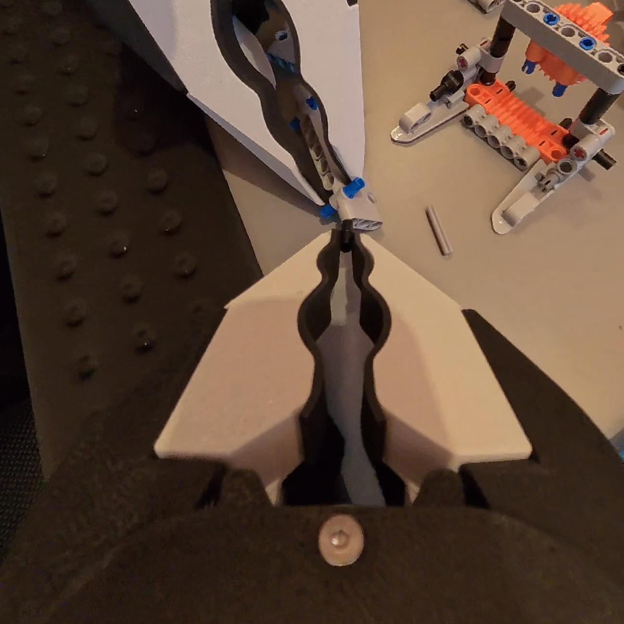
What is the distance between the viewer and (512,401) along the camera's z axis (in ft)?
0.233

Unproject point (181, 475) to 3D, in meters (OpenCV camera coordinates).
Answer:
(-0.020, 0.024, 0.066)

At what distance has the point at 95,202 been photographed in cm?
17.8

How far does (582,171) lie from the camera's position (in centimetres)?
15.8

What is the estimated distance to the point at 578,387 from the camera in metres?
0.144

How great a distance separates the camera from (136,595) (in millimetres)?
50

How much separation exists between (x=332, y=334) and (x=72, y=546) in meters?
0.117

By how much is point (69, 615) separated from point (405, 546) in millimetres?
39

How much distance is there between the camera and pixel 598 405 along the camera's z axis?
142mm

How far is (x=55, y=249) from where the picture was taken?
17.6cm

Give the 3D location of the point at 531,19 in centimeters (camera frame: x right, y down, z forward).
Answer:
(8.1, -10.8, 12.5)

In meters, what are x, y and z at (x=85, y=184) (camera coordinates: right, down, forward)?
(-0.101, -0.060, 0.180)

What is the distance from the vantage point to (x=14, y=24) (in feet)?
0.689

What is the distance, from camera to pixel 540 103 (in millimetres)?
168
